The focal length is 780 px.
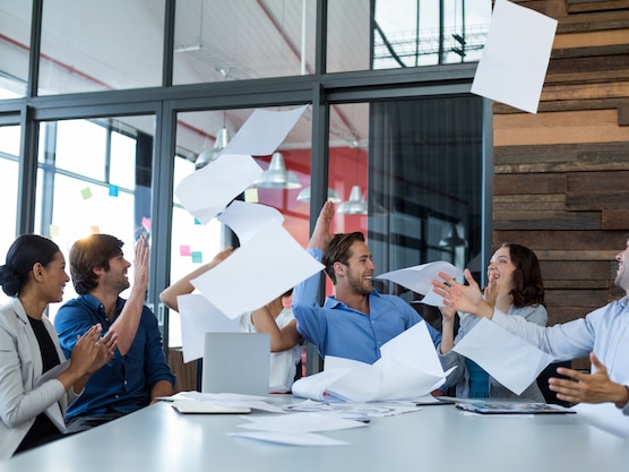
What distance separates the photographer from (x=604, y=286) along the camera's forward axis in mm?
3507

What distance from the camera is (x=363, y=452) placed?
1.35m

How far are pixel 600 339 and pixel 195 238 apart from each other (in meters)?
2.60

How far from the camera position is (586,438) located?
5.01 ft

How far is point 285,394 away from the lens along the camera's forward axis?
2400 millimetres

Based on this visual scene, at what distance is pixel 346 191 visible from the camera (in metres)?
4.17

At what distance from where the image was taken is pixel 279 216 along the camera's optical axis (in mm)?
2145

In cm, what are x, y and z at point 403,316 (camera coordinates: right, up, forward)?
(35, -32, 306)

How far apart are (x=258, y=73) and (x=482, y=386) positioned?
2.29 m

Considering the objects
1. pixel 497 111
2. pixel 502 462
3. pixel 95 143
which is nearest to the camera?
pixel 502 462

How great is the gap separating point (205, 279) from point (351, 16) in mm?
2815

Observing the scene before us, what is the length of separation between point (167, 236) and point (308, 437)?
3.08m

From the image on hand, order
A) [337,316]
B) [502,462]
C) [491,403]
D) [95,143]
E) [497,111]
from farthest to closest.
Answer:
[95,143] > [497,111] > [337,316] > [491,403] > [502,462]

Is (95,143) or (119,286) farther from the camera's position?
(95,143)

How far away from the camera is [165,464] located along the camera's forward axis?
4.01ft

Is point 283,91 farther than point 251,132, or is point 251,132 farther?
point 283,91

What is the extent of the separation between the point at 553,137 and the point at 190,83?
203 centimetres

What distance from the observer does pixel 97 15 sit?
15.5ft

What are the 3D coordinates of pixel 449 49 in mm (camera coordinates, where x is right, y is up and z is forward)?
(691, 953, 3961)

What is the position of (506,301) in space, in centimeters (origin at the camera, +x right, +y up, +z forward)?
(77, -26, 311)

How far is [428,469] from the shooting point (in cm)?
122

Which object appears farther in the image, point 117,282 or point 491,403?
point 117,282

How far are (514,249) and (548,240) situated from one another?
0.45 metres
